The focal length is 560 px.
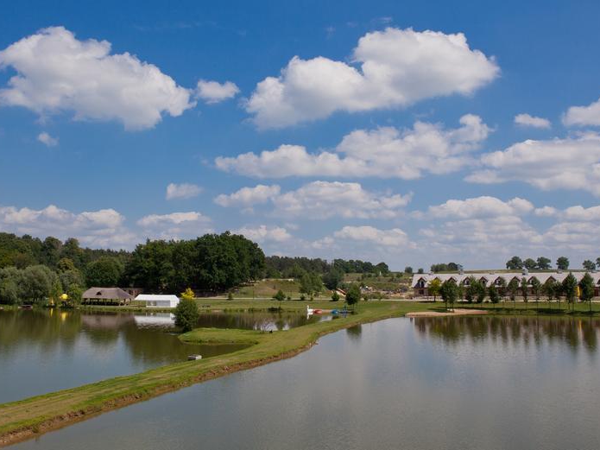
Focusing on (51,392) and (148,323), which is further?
(148,323)

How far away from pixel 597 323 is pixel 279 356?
43410 millimetres

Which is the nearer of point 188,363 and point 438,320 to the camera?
point 188,363

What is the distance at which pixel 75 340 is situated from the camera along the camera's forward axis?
47.4 meters

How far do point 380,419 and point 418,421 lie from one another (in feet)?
5.02

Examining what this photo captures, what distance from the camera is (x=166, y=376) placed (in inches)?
1213

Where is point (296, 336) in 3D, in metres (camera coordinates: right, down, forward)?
(-0.34, 9.81, 49.20)

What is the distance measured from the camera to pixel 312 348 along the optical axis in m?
45.2

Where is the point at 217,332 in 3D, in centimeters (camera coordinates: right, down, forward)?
(-751, 987, 5082)

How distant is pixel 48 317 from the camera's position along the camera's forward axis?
231 feet

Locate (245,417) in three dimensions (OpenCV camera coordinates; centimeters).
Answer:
(-231, 814, 2355)

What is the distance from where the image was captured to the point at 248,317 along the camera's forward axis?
73.5 metres

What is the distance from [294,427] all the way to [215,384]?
9.41 metres

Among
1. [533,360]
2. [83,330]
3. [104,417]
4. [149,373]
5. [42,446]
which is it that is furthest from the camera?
[83,330]

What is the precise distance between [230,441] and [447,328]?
143 ft

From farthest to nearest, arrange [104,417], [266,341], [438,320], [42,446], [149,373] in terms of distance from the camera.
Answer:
1. [438,320]
2. [266,341]
3. [149,373]
4. [104,417]
5. [42,446]

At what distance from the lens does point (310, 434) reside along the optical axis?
21.3m

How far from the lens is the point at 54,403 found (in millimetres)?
24485

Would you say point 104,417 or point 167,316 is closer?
point 104,417

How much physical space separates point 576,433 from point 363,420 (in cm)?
808

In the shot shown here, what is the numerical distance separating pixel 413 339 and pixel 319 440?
31682 millimetres

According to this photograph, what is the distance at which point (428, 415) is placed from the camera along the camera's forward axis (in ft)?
79.2

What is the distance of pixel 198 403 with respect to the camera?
85.5ft
